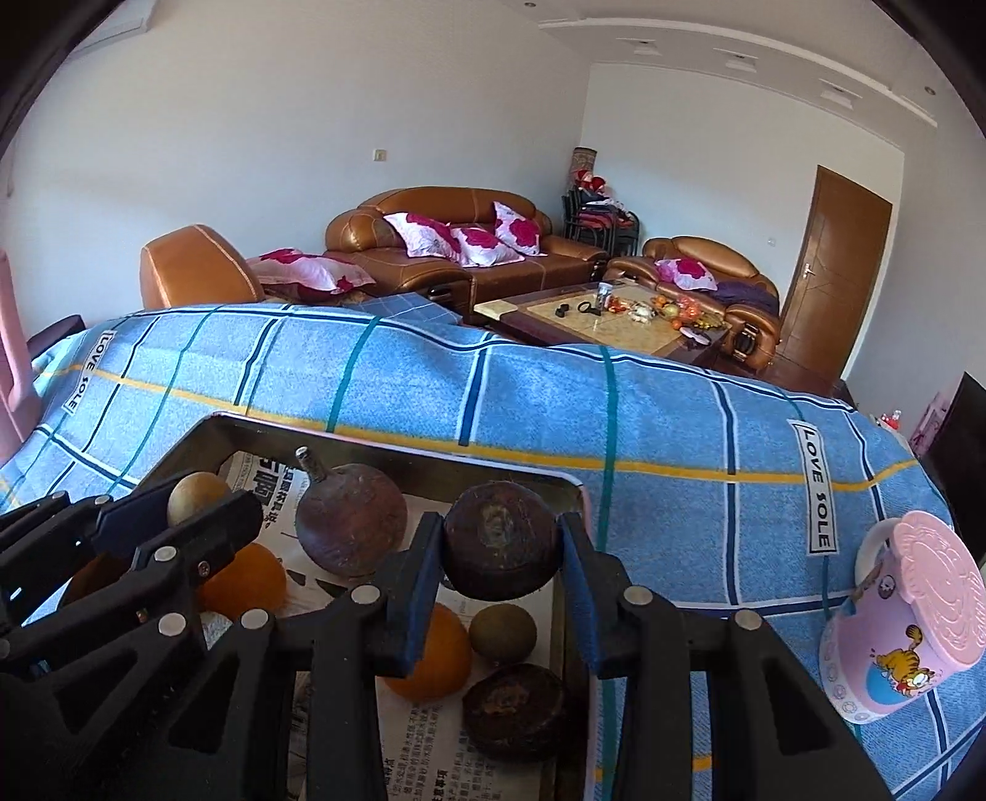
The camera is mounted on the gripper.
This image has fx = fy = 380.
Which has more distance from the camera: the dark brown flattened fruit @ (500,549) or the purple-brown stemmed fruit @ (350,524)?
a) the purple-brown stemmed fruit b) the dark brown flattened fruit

a

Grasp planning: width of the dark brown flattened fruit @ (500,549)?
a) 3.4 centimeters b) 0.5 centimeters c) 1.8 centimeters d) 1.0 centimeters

a

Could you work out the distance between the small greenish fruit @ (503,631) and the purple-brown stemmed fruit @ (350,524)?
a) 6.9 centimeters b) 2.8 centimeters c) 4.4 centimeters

a

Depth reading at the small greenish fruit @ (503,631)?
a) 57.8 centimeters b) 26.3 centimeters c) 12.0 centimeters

c

